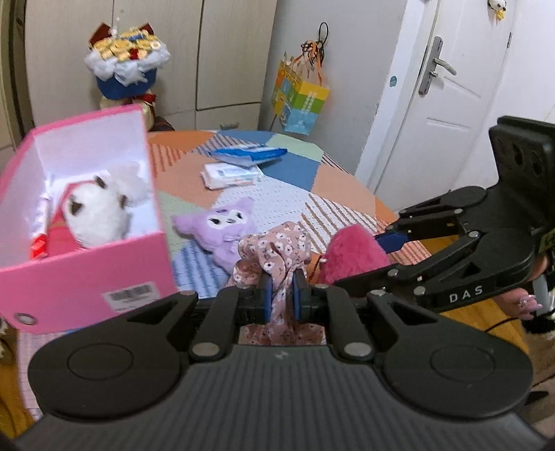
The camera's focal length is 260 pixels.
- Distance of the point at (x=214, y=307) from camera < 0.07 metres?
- No.
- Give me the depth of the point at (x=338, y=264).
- 0.189 metres from the camera.
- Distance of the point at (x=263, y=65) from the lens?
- 1.062 metres from the camera.
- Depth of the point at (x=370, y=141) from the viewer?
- That's 0.769 metres.
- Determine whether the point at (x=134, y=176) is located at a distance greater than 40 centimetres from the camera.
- No.
